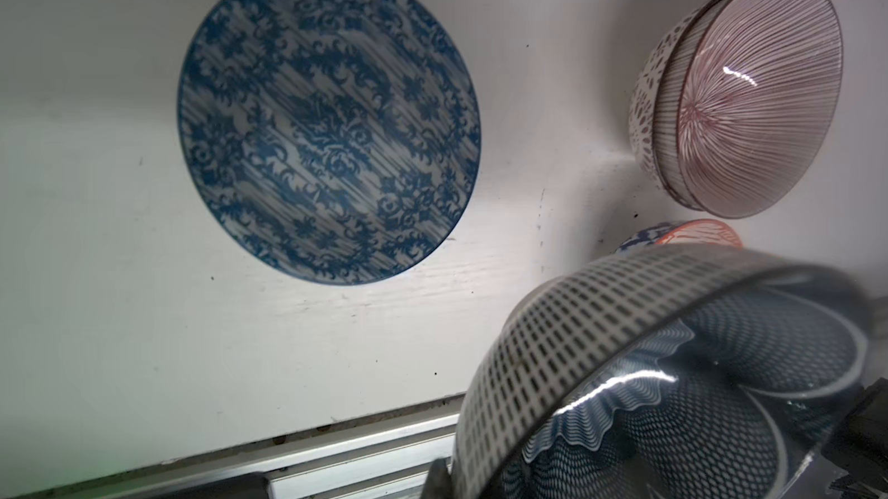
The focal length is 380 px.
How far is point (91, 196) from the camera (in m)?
0.178
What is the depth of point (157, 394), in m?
0.216
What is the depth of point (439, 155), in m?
0.196
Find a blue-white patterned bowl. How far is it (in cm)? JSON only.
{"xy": [330, 123], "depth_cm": 19.4}
